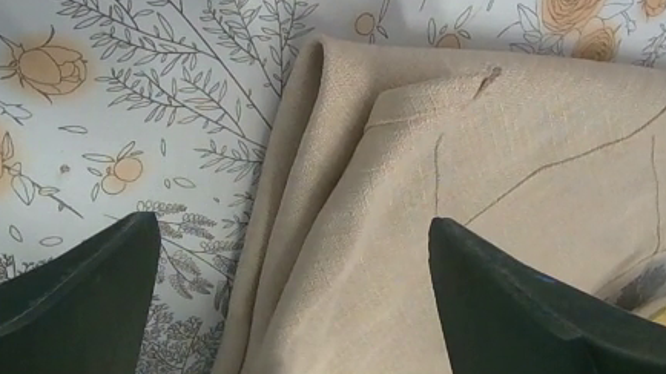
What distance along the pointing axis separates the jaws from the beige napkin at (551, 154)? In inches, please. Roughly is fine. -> 4 in
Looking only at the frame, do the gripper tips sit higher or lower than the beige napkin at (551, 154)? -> lower
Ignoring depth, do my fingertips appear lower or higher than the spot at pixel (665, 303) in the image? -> higher
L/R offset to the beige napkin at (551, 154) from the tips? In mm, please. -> right: 121 mm
